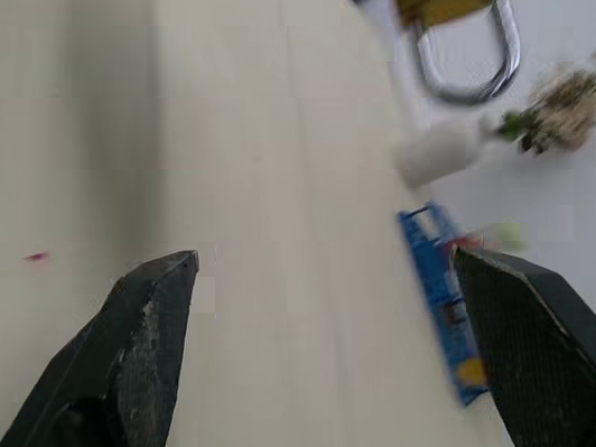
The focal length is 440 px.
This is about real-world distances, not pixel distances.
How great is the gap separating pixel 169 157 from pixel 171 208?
0.112ft

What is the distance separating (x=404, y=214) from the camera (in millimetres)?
595

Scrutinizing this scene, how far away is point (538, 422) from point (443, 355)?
50.4 centimetres

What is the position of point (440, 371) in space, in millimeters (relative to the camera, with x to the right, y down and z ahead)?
(165, 171, 516)

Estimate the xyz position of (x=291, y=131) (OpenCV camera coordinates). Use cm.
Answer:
(-0.6, -8.3, 39.8)

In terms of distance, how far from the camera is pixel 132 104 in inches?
9.70

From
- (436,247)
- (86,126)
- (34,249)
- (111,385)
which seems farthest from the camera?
(436,247)

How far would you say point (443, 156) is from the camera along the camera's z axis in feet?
2.143

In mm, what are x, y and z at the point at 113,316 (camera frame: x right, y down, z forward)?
(-29, 15, 68)

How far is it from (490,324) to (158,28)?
288 millimetres

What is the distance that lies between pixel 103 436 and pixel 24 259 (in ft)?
0.428

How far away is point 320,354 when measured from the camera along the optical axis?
1.007 ft

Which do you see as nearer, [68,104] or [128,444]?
[128,444]

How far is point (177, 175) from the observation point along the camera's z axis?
0.253 m

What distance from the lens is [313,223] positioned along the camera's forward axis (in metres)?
0.366

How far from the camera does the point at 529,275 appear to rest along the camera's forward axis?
0.254ft

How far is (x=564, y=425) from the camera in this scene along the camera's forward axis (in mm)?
66

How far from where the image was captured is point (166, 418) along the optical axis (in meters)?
0.079

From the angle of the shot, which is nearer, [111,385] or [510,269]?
[111,385]

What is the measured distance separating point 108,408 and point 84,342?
12mm

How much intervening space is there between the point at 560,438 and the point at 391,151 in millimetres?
648

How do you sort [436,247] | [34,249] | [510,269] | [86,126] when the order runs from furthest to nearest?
[436,247] → [86,126] → [34,249] → [510,269]
